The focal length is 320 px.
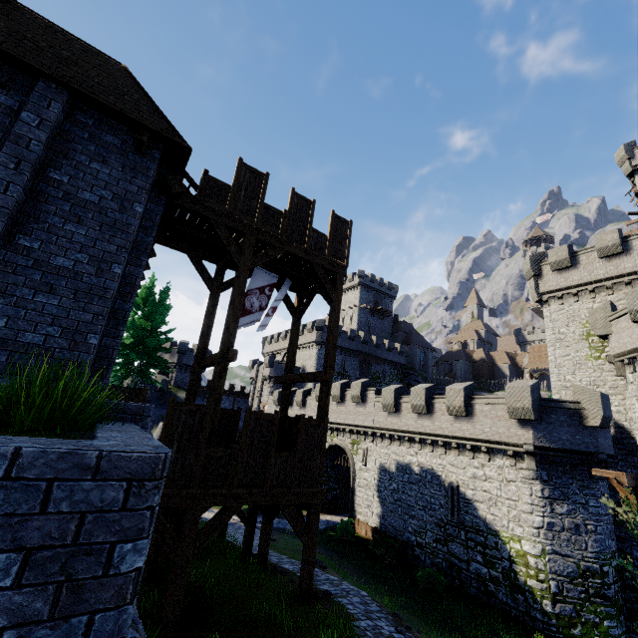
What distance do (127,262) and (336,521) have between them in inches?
1142

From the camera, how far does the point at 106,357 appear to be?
25.1ft

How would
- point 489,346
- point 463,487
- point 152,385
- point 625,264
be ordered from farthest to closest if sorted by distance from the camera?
point 489,346
point 152,385
point 625,264
point 463,487

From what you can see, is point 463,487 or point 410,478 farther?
point 410,478

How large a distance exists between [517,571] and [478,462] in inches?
212

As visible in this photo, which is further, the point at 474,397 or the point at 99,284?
the point at 474,397

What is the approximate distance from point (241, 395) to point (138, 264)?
52469 mm

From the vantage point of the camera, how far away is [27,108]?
19.2 feet

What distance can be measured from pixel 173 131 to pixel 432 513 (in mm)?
24863

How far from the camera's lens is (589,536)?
16.0 metres

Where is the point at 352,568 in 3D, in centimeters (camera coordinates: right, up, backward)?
(201, -1501, -1917)

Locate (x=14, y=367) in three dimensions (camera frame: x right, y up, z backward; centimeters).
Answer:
(-517, -82, -541)

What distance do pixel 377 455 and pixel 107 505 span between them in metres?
27.2

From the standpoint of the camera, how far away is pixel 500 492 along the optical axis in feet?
60.2

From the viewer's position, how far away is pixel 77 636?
193cm

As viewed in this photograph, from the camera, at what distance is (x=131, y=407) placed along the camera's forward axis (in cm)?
515

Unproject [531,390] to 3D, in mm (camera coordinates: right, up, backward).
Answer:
(11707, -3921, -17547)

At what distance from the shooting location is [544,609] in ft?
51.0

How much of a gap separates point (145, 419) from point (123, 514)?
3436 millimetres

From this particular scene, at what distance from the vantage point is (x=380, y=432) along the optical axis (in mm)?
26391

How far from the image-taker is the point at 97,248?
21.1ft

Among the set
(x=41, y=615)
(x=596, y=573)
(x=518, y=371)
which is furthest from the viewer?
(x=518, y=371)

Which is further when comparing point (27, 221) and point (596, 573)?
point (596, 573)
